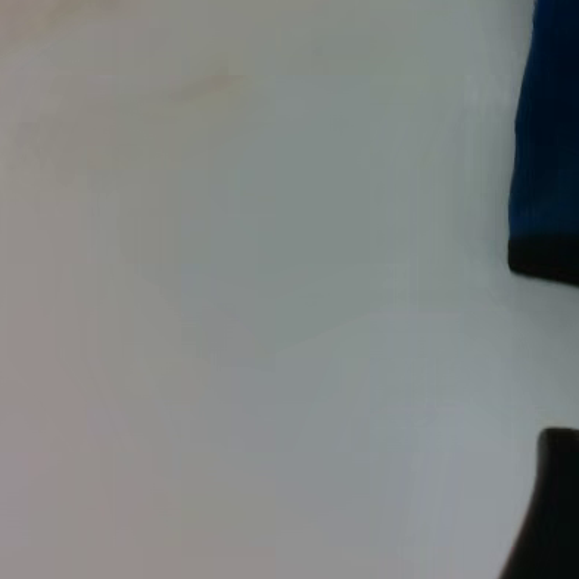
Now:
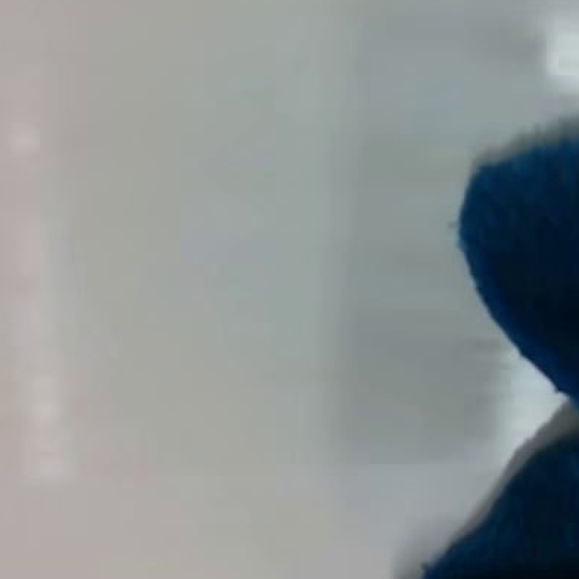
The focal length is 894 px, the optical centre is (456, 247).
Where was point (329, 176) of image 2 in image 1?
out of view
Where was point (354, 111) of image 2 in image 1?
out of view
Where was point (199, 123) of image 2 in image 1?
out of view
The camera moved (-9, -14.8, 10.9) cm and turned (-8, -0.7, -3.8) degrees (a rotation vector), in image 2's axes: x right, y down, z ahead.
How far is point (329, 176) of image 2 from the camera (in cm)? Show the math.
Same point in image 1: out of view, so can't triangulate
Depth ≈ 11.9 cm
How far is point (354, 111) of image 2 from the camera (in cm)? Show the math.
Same point in image 1: out of view, so can't triangulate
Depth ≈ 11.5 cm
